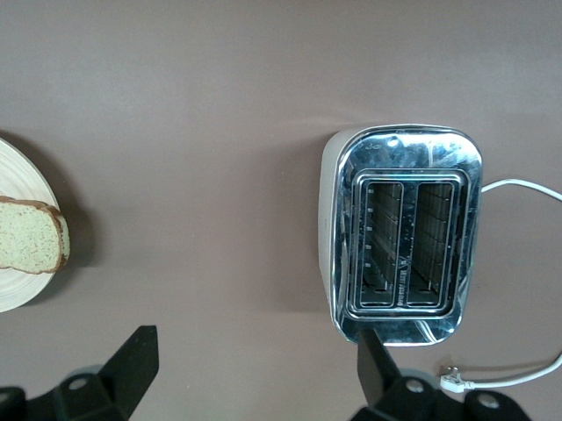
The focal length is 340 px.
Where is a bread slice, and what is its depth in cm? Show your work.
Location: (33, 230)
Opposite edges: (34, 201), (34, 273)
Size in pixels = 273 − 201 = 72 px
Physical size ≈ 10.9 cm
Distance = focal length × physical size / size in pixels = 340 × 10.9 / 72 = 51.5 cm
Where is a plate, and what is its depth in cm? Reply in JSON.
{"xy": [22, 181], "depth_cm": 50.5}
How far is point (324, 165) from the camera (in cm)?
46.3
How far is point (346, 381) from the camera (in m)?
0.60
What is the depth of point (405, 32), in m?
0.47
